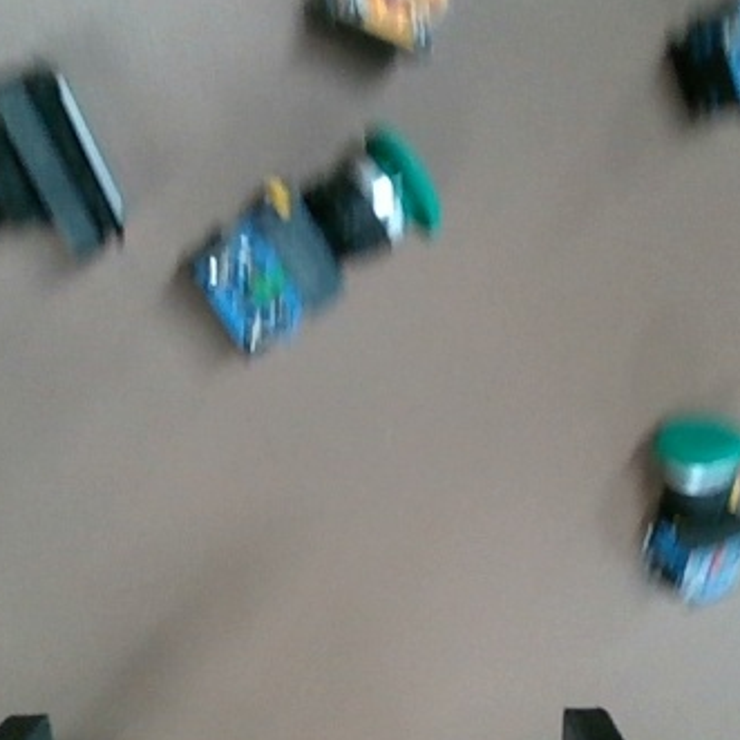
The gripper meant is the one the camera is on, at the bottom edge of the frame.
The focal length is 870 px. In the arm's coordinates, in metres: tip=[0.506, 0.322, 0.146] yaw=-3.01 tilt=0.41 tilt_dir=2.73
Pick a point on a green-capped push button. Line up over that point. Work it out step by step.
Green-capped push button: at (700, 506)
Spot straight below the gripper: (178, 455)
Offset right in the image: about 0.214 m
Offset up in the image: about -0.049 m
Image right, in the arm's axes = (cos(yaw), sin(yaw)) = (cos(-3.01), sin(-3.01)) = (-0.991, -0.131)
Image up, in the arm's axes = (-sin(yaw), cos(yaw)) = (0.131, -0.991)
Move = offset right * image right + offset up * image up = 0.214 * (-0.991, -0.131) + (-0.049) * (0.131, -0.991) = (-0.218, 0.021) m
Target = tip + move = (0.506, 0.322) + (-0.218, 0.021) = (0.288, 0.343) m
Length of the move = sqrt((-0.218)^2 + 0.021^2) = 0.219 m
Lined up before moving (within 0.02 m)? 0.219 >= 0.02, so no
